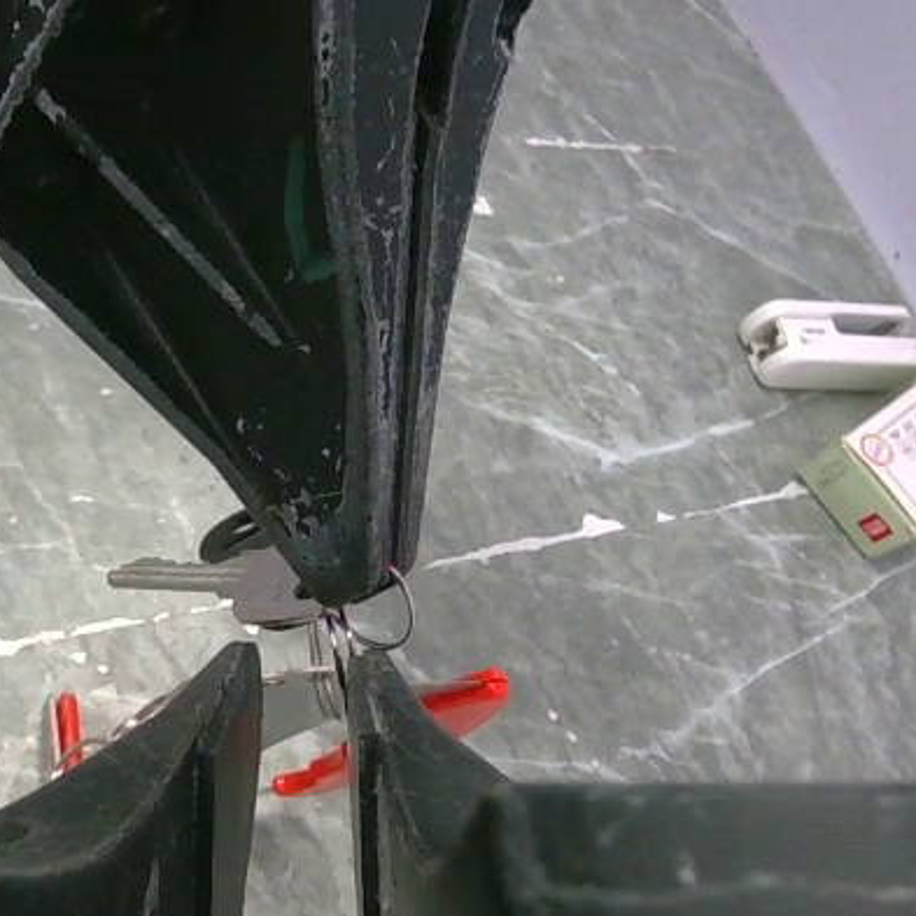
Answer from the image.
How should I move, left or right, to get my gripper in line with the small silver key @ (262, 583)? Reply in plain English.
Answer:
To grasp the small silver key @ (262, 583), the jaws have to slide left.
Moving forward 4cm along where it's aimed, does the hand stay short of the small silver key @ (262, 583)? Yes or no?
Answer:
no
